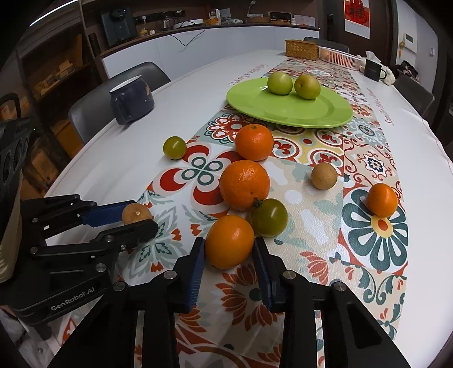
For the dark blue mug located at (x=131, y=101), the stationary target, which direction must the large green apple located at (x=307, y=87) be moved horizontally in the image? Answer: left
The dark blue mug stays where it is. Does the green plate located at (x=326, y=111) need to be moved left or right to reach it? Answer: left
The orange located at (x=228, y=244) is the destination. Which way should the dark blue mug be pushed: left or right? Answer: right
Looking at the orange located at (x=228, y=244), would the large green apple have to come closer to the camera or go farther from it to end up there? Answer: closer
If a person carried the orange located at (x=228, y=244) to the green plate located at (x=326, y=111), would they be moving it farther from the camera or closer to the camera? Answer: farther
Is the orange located at (x=228, y=244) too wide for a parallel gripper with a 1 centimetre stroke? Reply YES or NO. Answer: YES.
